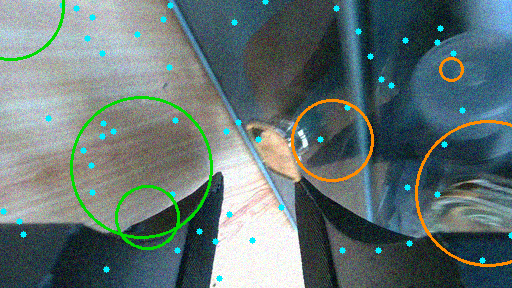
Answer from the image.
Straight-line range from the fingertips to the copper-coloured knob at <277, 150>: 1.5 inches.
